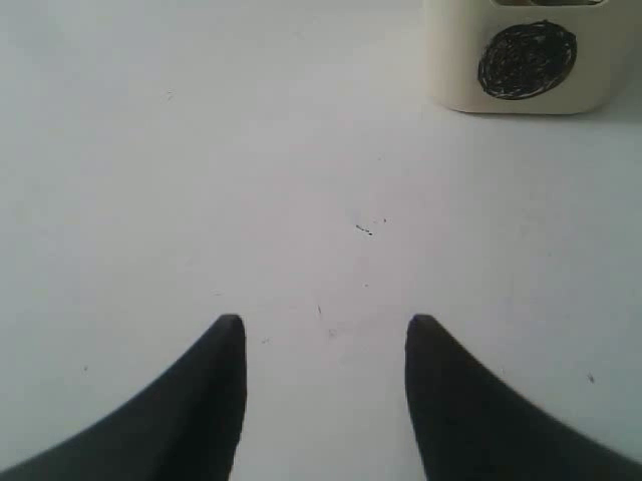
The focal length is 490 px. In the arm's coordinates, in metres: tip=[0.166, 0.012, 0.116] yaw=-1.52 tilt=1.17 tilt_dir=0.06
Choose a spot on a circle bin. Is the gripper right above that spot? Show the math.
Circle bin: at (527, 60)
Where the gripper would land: below the picture
Gap right in the picture ≈ 0.150 m
Gap up in the picture ≈ 0.282 m
Picture right, in the arm's axes = (cos(yaw), sin(yaw)) = (cos(-1.52), sin(-1.52)) = (0.051, -0.999)
Picture up, in the arm's axes = (-sin(yaw), cos(yaw)) = (0.999, 0.051)
Move = gap right × picture right + gap up × picture up = 0.150 × (0.051, -0.999) + 0.282 × (0.999, 0.051) = (0.289, -0.135) m
Target = tip + move = (0.166, 0.012) + (0.289, -0.135) = (0.455, -0.123) m
Distance to move = √(0.289² + (-0.135)²) = 0.319 m
Lined up (within 0.02 m)? 0.319 ≥ 0.02, so no
